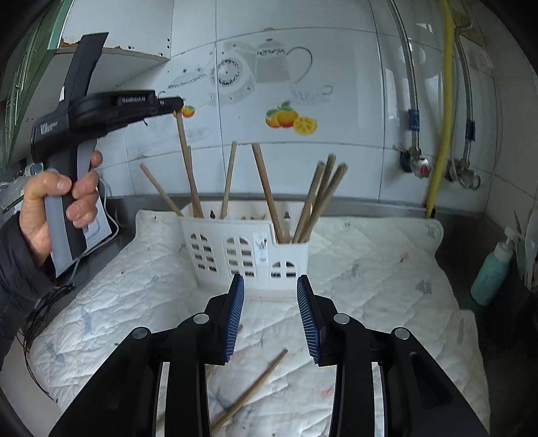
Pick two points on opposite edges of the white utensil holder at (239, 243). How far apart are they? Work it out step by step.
True span ≈ 12.0 cm
Opposite edges: (244, 201), (244, 279)
Span in pixels = 279 - 201 = 78 px
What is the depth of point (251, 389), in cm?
18.6
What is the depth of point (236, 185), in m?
0.447
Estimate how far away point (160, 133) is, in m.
0.424
